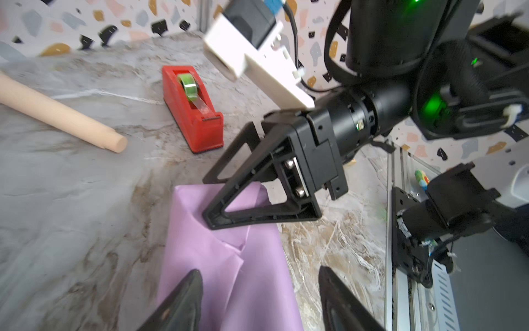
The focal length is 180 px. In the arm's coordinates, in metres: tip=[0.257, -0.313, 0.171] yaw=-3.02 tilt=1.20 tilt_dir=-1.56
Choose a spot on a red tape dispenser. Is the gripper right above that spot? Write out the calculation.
Red tape dispenser: pixel (201, 123)
Going straight down, the gripper lands at: (243, 296)
Offset right in the image ≈ -0.068 m
Offset up in the image ≈ 0.223 m
Image right, in the arm's axes = (cos(yaw), sin(yaw)) = (cos(-3.02), sin(-3.02)) = (-0.993, -0.121)
Image up, in the arm's axes = (-sin(yaw), cos(yaw)) = (0.121, -0.993)
Move = offset right × image right + offset up × image up = -0.068 × (-0.993, -0.121) + 0.223 × (0.121, -0.993) = (0.095, -0.213) m
Goal = tip + move = (0.257, -0.313) + (0.095, -0.213) = (0.352, -0.526) m
Length of the move = √(0.095² + (-0.213)²) = 0.233 m
Lined up (within 0.02 m)? 0.233 ≥ 0.02, so no
